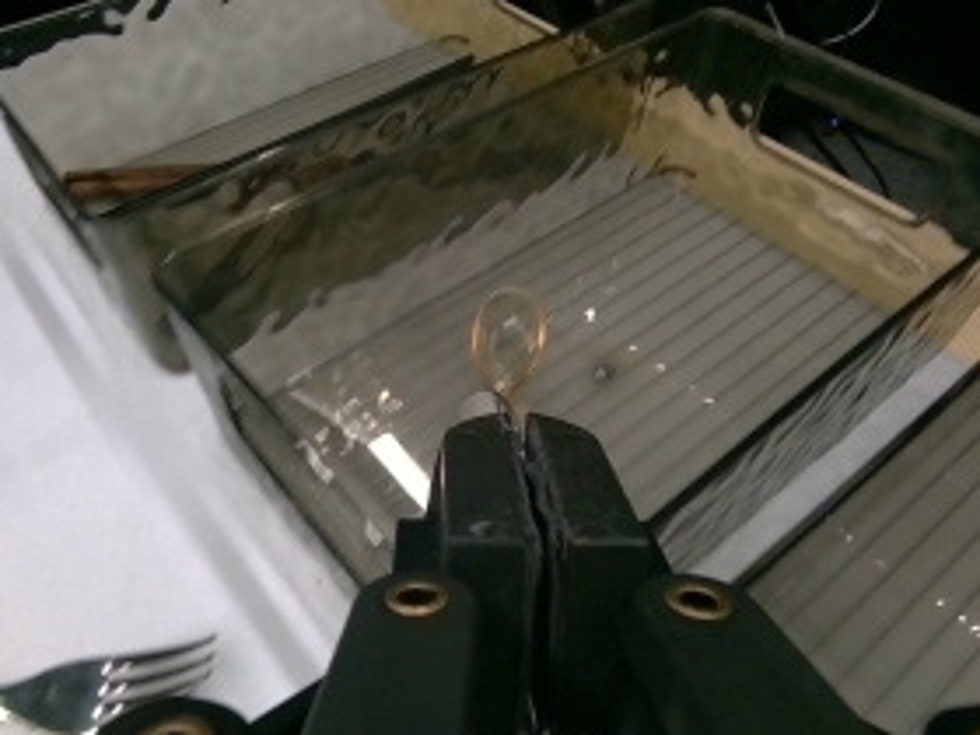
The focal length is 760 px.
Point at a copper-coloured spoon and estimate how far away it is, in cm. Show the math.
Location: (509, 330)
Endpoints: (475, 326), (541, 358)
Size in the image = sqrt((541 - 475)**2 + (358 - 326)**2) = 73 px
Physical size ~ 3.1 cm
Depth = focal length * physical size / size in the image = 760 * 3.1 / 73 = 32.3 cm
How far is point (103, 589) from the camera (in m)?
0.246
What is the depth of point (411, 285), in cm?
30.7
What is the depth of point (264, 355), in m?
0.280
